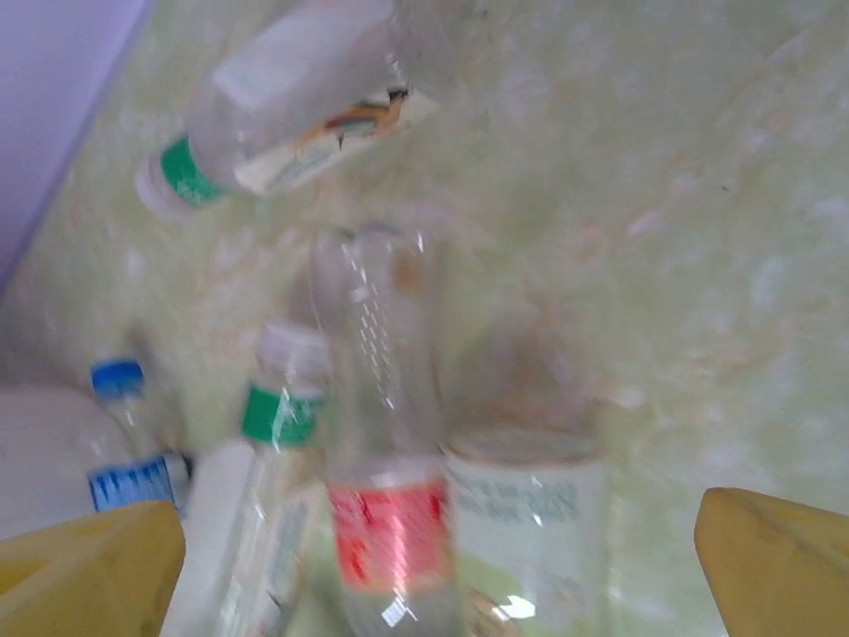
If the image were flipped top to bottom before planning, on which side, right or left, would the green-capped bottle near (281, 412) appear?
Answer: left
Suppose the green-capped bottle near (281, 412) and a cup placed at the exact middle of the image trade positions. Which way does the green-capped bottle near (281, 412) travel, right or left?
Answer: right
